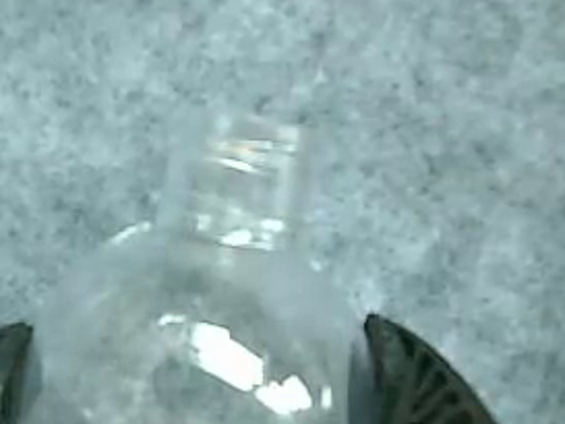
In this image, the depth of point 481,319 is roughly 14 cm.
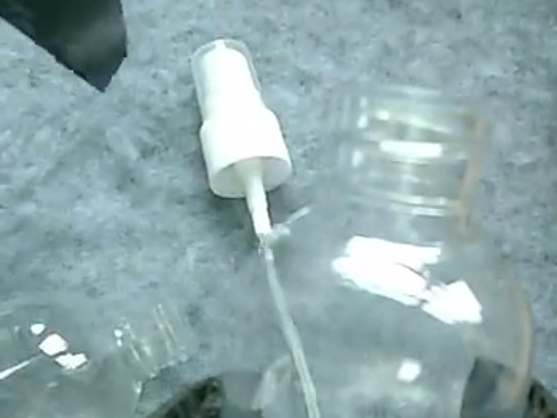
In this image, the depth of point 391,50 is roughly 23 cm.
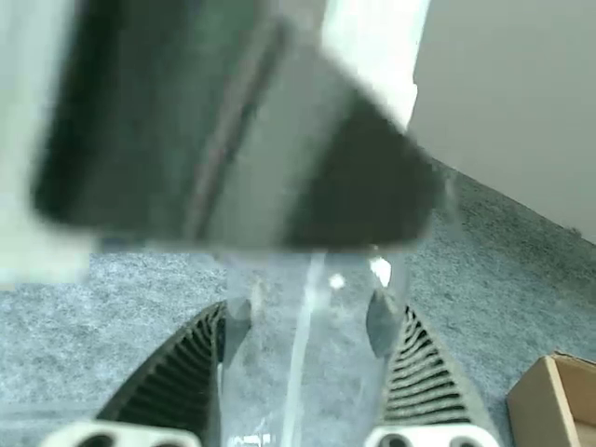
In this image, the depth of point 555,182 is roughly 39 cm.
